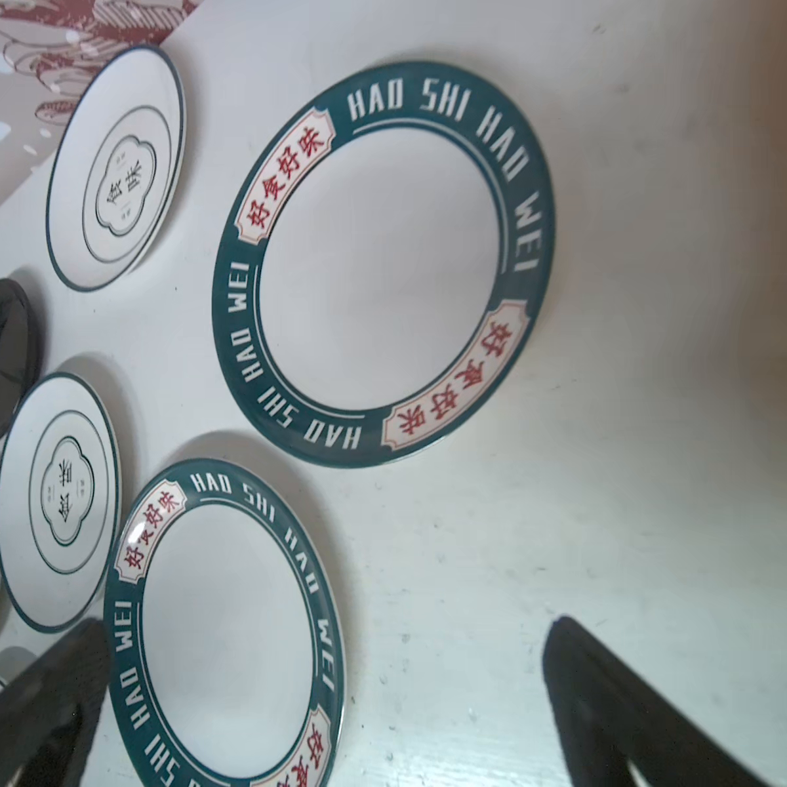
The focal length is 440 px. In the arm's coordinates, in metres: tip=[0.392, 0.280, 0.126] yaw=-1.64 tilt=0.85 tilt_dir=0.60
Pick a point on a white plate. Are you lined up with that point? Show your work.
White plate: at (117, 159)
Spot straight below the gripper: (475, 555)
Gap right in the picture ≈ -0.265 m
Gap up in the picture ≈ 0.262 m
Picture right, in the arm's axes = (cos(yaw), sin(yaw)) = (cos(-1.64), sin(-1.64)) = (-0.069, -0.998)
Picture up, in the arm's axes = (-sin(yaw), cos(yaw)) = (0.998, -0.069)
Move = gap right × picture right + gap up × picture up = -0.265 × (-0.069, -0.998) + 0.262 × (0.998, -0.069) = (0.280, 0.246) m
Goal = tip + move = (0.392, 0.280) + (0.280, 0.246) = (0.672, 0.526) m
Length of the move = √(0.280² + 0.246²) = 0.373 m
Lined up (within 0.02 m)? 0.373 ≥ 0.02, so no
